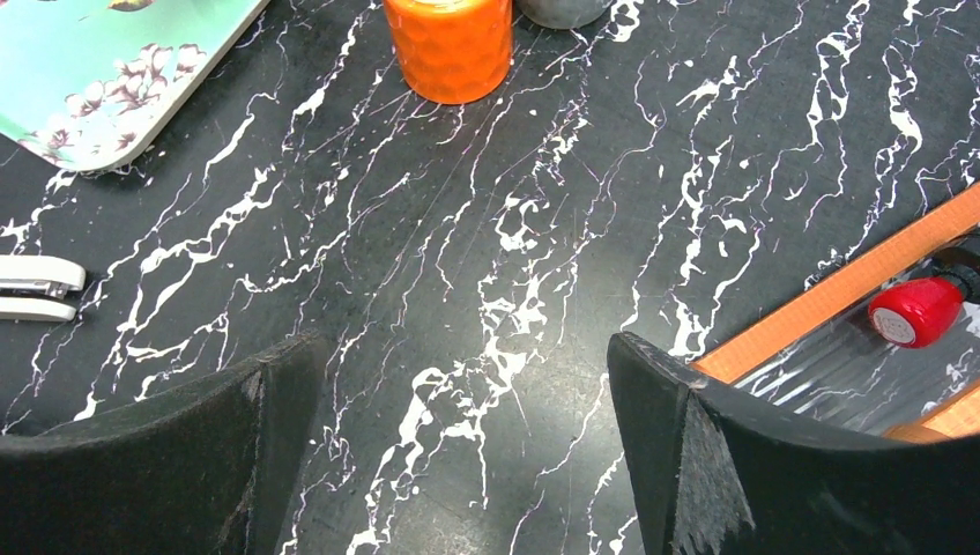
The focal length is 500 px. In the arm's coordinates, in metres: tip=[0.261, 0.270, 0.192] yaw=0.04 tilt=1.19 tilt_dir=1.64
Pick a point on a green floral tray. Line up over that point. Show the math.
Green floral tray: pixel (106, 64)
Going straight down, the gripper lands at: (495, 396)
Gap right in the picture ≈ -0.305 m
Gap up in the picture ≈ 0.261 m
Picture right, in the arm's axes = (cos(yaw), sin(yaw)) = (cos(0.04), sin(0.04)) = (0.999, 0.040)
Picture up, in the arm's axes = (-sin(yaw), cos(yaw)) = (-0.040, 0.999)
Move = gap right * picture right + gap up * picture up = -0.305 * (0.999, 0.040) + 0.261 * (-0.040, 0.999) = (-0.315, 0.249) m
Target = tip + move = (0.261, 0.270) + (-0.315, 0.249) = (-0.054, 0.519) m
Distance to move = sqrt((-0.315)^2 + 0.249^2) = 0.402 m
Lined up to begin with (within 0.02 m)? 0.402 >= 0.02, so no
